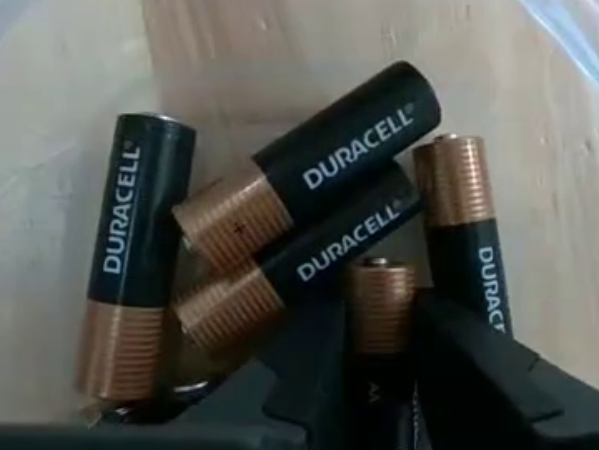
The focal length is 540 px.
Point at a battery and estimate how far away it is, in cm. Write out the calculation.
Pixel: (277, 194)
Edges: (191, 247), (433, 90)
Size in pixels = √((433 - 191)² + (247 - 90)²) = 288 px
Real size ≈ 5.0 cm
Depth = focal length × real size / size in pixels = 540 × 5.0 / 288 = 9.4 cm
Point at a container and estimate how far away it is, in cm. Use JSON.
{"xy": [217, 25], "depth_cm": 10.9}
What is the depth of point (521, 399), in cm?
6.3
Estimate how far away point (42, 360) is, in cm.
10.4
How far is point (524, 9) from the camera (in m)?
0.120
